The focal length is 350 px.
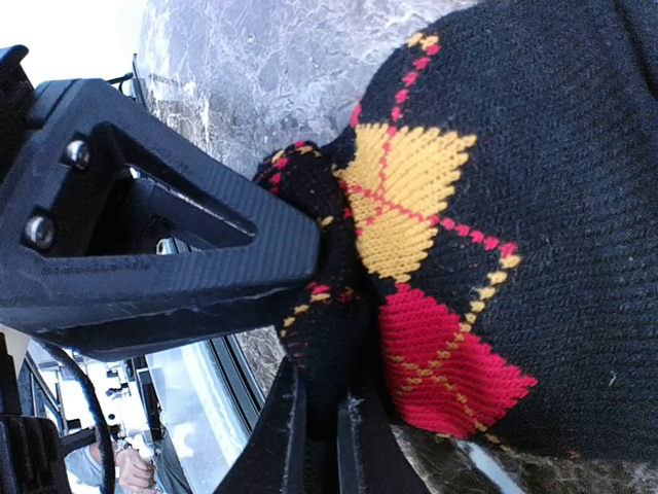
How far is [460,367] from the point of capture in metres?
0.060

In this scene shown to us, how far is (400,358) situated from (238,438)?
6.96 inches

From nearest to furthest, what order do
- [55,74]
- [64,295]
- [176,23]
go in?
[64,295] < [176,23] < [55,74]

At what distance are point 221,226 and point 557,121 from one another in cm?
7.4

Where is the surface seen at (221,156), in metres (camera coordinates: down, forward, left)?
(-0.047, 0.174, 0.050)

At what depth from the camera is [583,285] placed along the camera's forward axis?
0.041 metres

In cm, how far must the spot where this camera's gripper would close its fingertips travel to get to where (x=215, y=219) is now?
4.6

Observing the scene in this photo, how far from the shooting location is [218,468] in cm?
26.8

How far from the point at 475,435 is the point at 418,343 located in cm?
2.5

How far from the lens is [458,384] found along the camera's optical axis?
0.201 ft

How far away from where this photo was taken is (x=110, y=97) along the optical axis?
0.252ft

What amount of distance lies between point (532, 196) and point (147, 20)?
55.2 cm

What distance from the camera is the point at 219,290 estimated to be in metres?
0.072

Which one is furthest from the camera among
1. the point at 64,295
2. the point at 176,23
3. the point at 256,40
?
the point at 176,23

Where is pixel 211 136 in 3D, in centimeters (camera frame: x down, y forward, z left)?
(-6.3, 18.5, 6.0)

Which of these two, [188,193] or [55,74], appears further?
[55,74]

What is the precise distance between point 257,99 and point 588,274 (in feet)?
0.436

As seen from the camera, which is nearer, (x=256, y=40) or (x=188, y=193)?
(x=188, y=193)

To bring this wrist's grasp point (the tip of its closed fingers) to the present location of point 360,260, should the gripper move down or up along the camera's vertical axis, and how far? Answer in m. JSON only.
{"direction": "up", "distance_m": 0.027}

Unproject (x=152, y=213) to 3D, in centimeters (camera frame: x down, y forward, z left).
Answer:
(-1.1, 10.6, 5.4)

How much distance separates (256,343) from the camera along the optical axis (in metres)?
0.162

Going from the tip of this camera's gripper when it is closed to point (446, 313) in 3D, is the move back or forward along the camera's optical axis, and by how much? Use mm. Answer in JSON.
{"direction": "back", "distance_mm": 19}

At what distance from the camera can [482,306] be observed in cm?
5.5

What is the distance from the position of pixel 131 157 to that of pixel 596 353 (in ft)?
0.351

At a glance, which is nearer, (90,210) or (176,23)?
(90,210)

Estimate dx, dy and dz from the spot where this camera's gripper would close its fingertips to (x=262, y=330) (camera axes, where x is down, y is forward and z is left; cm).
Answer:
(0.8, 7.5, 2.7)

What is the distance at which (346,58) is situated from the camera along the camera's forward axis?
3.60 inches
